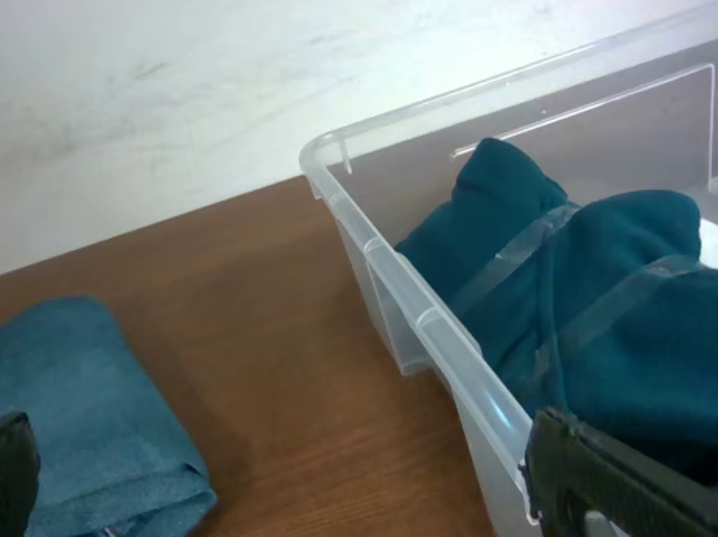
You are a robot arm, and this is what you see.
<question>How big is the sideways gap from the hand to the blue cloth at <52, 368>, and which way?</question>
<answer>My estimate is 154 mm to the left.</answer>
<question>How big is the sideways gap from the hand to the container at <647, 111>, and which way?</question>
<answer>My estimate is 244 mm to the right.</answer>
<question>how far forward along the gripper's pointing direction is the blue cloth at <52, 368> relative to the finger tips</question>
<answer>About 194 mm, forward only.</answer>
<question>What is the remaining forward travel for the fingers to reach the container?</question>
<answer>Estimated 278 mm.</answer>
<question>Self-check: in my camera frame, up or down to aim at the container?</question>
<answer>In the picture, up.</answer>
